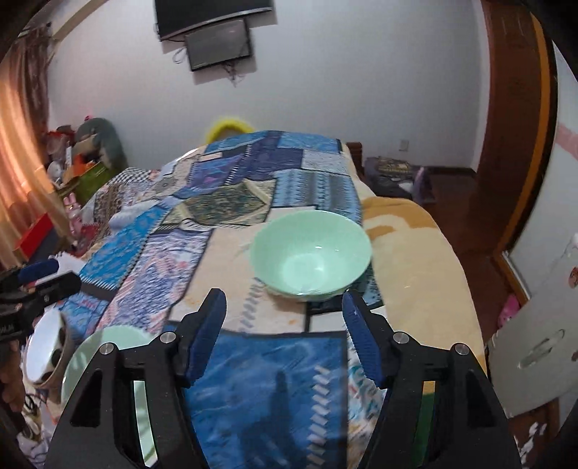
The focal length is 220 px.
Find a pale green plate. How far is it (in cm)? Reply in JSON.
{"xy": [125, 336], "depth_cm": 20.3}
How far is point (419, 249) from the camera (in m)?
0.235
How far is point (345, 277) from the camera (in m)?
0.245
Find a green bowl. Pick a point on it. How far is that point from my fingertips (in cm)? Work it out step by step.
Where the fingertips would meet: at (284, 301), depth ~ 12.9 cm
Green bowl: at (307, 254), depth ~ 31.0 cm
Forward = object depth - fingertip depth = 31.0 - 12.9 = 18.1 cm
Right of the fingertips ~ 3.4 cm
Down from the fingertips ~ -1.6 cm
Total distance = sqrt(forward**2 + right**2 + down**2) = sqrt(18.1**2 + 3.4**2 + (-1.6)**2) = 18.5 cm
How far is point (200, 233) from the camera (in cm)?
38.0
